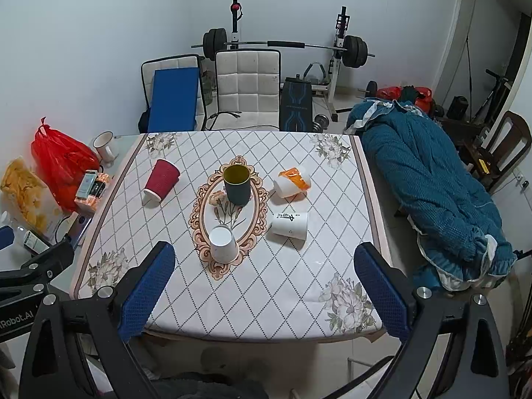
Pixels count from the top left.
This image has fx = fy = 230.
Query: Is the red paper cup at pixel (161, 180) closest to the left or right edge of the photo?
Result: Left.
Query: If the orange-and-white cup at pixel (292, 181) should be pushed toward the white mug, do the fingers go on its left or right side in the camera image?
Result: Right.
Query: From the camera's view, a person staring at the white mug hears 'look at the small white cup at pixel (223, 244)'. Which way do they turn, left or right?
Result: Right.
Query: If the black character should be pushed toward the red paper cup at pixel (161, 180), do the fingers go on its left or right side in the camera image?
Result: Right.
